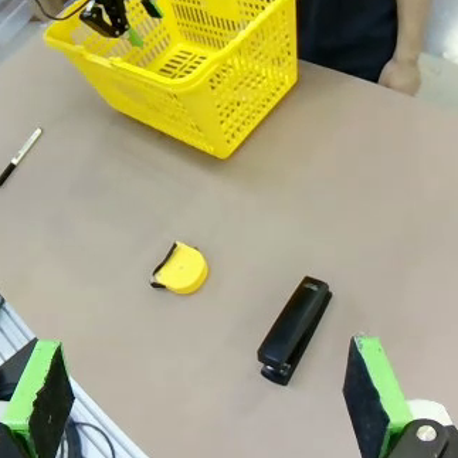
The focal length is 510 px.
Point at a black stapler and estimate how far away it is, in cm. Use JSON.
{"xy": [280, 353], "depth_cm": 50.0}
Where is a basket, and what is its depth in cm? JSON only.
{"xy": [214, 64], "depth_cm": 58.3}
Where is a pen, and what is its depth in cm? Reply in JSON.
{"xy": [27, 145], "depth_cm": 91.8}
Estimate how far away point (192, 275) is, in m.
0.616
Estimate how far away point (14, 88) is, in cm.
107.4
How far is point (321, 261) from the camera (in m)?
0.597
